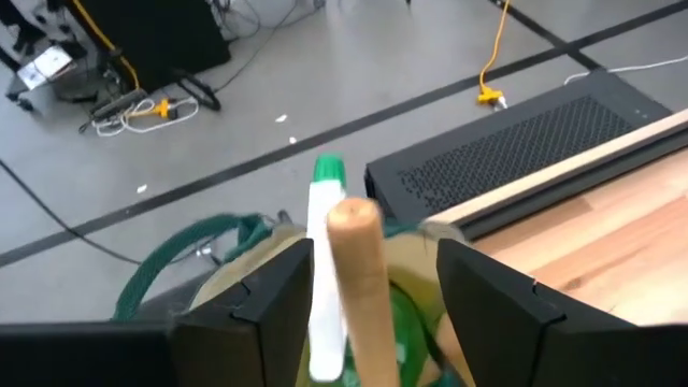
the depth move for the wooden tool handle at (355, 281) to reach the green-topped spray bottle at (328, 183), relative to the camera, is farther
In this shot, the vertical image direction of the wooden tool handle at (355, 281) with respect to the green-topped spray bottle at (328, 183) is down.
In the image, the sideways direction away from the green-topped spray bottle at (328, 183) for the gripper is right.
